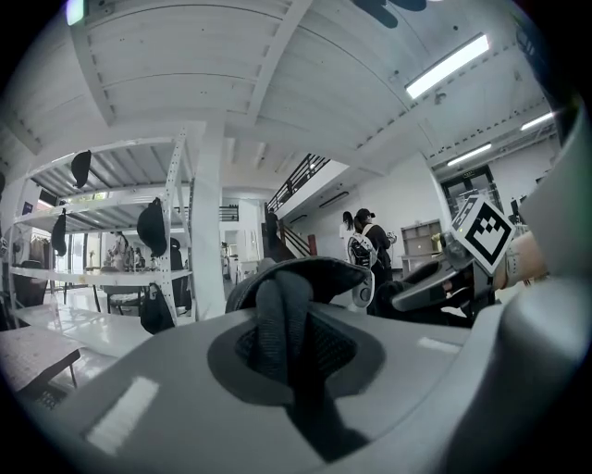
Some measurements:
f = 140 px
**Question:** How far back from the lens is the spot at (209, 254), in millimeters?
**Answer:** 1010 mm

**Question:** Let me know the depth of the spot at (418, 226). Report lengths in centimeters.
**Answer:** 241.5 cm

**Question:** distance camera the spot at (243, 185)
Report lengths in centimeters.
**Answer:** 659.5 cm

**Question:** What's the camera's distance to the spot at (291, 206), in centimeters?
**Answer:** 471.6 cm

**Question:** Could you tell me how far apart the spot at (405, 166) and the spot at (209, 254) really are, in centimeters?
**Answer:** 401.0 cm

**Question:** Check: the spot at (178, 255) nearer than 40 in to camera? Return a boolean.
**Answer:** false

